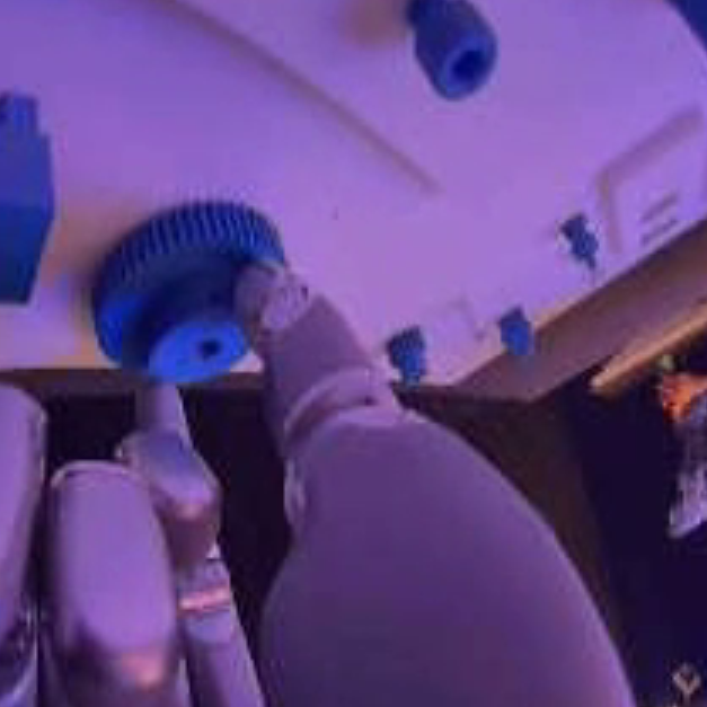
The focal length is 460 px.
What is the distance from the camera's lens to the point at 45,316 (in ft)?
0.37

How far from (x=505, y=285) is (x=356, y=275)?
11.8 centimetres

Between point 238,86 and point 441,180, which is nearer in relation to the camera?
point 238,86

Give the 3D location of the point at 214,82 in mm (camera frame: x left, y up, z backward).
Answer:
(26, 45, -87)

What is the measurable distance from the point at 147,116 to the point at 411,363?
18.7 cm

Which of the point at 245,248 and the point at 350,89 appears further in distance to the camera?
the point at 245,248

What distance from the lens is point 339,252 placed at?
0.16m

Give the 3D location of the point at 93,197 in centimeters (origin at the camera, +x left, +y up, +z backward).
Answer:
(5.7, 3.1, -9.3)

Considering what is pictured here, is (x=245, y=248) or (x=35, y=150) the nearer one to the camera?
(x=35, y=150)

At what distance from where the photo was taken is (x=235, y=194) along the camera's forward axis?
116 mm

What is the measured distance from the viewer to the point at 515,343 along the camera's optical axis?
29.9 centimetres

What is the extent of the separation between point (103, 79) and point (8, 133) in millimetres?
20

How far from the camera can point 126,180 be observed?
0.311ft

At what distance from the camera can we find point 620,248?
264mm

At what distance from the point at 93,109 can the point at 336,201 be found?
7.4 centimetres

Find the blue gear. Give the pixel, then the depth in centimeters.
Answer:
(184, 289), 11.1 centimeters

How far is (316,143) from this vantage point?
11.4cm

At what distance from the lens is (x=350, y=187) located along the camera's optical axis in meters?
0.14
